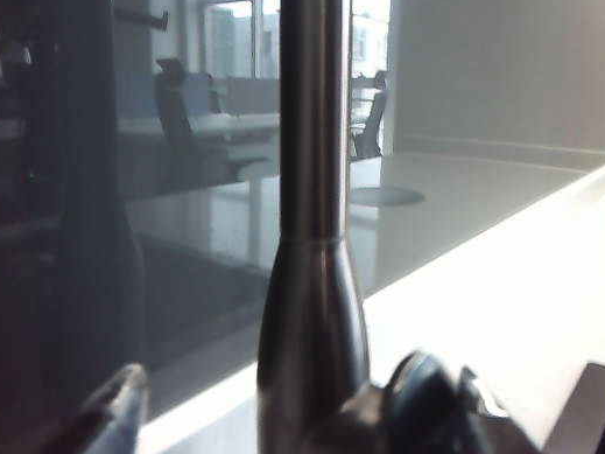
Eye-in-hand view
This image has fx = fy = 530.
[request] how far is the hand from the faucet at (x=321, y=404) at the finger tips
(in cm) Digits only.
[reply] 8.9
